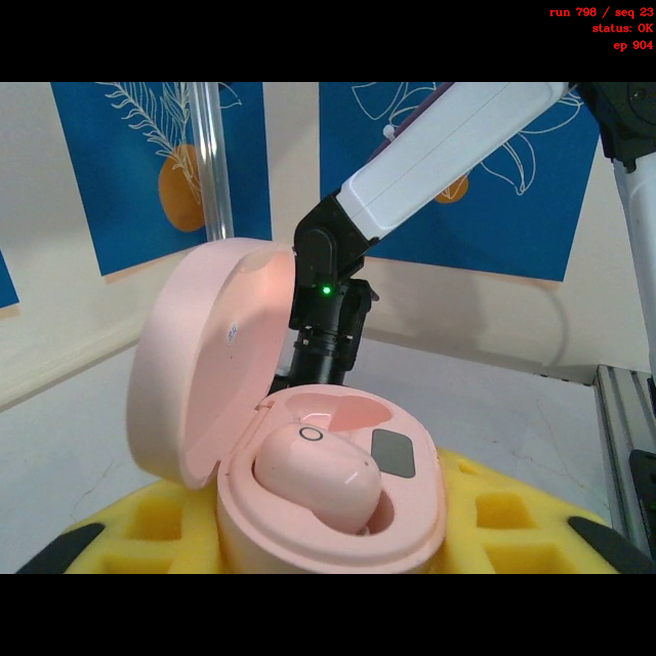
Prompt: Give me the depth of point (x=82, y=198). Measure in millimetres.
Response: 602

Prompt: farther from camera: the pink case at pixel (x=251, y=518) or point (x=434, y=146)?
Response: point (x=434, y=146)

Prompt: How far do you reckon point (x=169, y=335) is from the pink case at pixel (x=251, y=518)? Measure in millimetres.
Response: 29

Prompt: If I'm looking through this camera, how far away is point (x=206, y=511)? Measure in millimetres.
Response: 65

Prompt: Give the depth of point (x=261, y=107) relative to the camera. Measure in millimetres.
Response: 724

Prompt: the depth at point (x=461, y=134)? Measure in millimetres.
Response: 285

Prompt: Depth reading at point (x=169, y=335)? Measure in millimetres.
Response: 51

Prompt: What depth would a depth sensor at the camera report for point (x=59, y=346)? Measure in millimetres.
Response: 609

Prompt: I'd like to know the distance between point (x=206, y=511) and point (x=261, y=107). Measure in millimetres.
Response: 793

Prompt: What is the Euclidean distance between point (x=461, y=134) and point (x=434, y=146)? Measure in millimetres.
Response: 20

